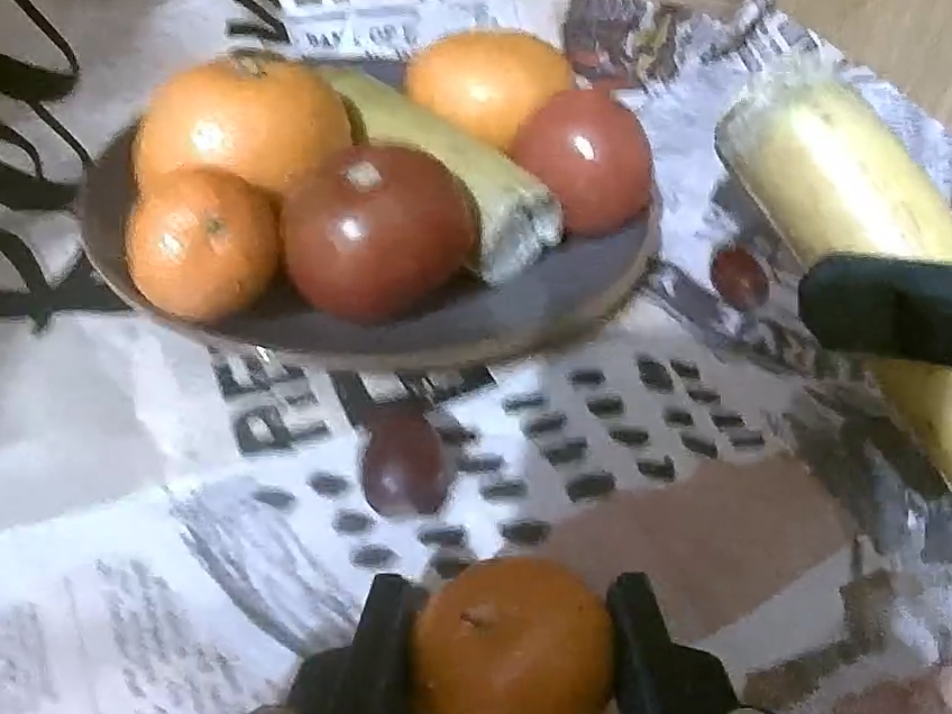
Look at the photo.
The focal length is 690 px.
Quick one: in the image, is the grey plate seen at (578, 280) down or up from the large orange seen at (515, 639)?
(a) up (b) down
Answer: a
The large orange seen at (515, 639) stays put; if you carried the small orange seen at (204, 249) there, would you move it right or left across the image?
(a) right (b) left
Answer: a
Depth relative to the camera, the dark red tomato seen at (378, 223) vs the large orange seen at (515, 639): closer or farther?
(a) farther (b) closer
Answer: a
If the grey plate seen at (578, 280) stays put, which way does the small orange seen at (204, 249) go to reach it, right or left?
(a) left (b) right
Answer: b
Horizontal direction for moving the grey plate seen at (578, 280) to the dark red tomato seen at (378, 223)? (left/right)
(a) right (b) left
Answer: b
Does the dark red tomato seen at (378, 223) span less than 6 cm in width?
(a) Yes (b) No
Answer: a
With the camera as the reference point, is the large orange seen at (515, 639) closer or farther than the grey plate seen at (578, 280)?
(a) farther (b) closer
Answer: b
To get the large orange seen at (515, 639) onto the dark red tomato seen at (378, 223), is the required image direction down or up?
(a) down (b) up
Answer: b
